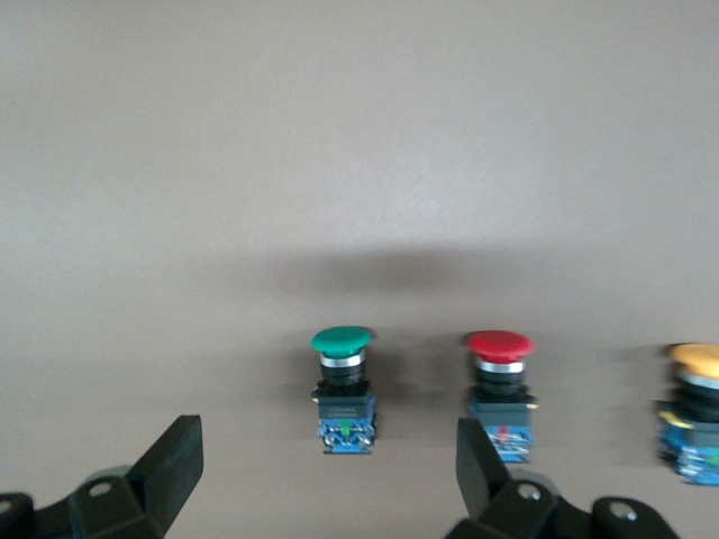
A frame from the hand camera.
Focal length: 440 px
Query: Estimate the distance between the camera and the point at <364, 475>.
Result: Around 30.9 cm
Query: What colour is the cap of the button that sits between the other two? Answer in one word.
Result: Red
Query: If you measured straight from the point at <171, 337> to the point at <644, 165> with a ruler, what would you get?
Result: Around 33.8 cm
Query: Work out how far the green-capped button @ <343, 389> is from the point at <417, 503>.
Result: Around 10.6 cm
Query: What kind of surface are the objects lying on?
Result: They are on a plain, smooth, light grey surface.
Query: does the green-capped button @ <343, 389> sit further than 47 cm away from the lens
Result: No
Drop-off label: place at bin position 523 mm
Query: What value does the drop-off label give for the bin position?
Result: The label gives a bin position of 523 mm.
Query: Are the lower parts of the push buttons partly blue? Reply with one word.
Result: Yes
